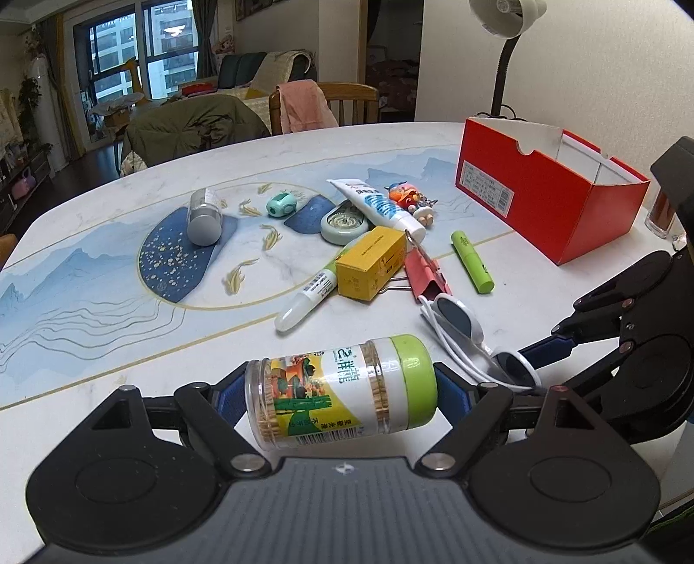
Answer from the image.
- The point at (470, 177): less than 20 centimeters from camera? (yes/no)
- no
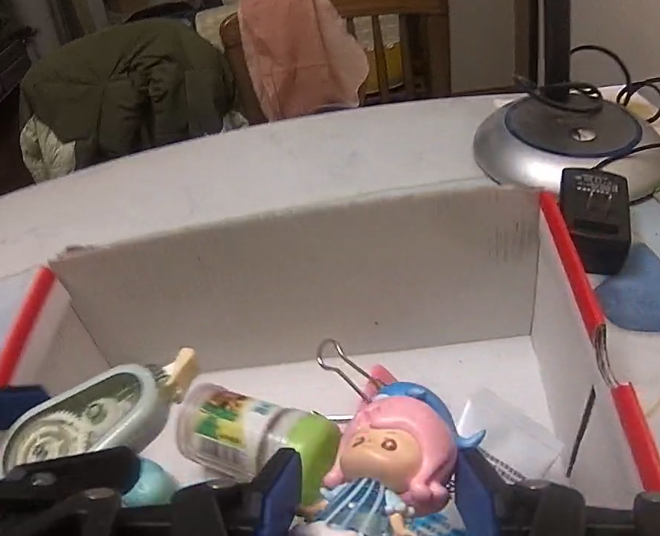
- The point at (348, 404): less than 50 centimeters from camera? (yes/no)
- yes
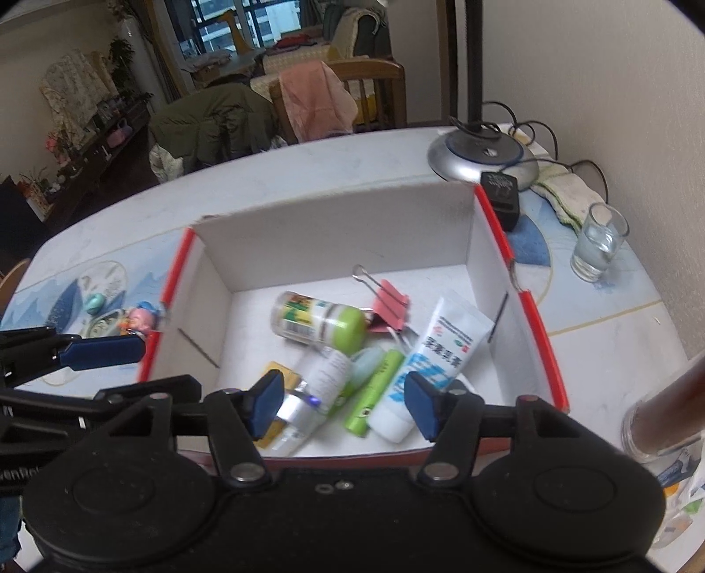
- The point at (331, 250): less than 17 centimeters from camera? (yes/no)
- no
